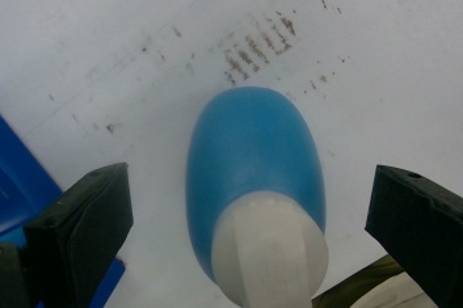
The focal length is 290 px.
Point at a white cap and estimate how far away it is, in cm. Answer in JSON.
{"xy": [269, 258], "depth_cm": 7.1}
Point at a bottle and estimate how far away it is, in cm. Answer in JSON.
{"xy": [256, 190], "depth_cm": 8.9}
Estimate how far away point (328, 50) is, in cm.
24.7
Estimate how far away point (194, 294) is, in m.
0.291
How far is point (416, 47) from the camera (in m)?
0.247
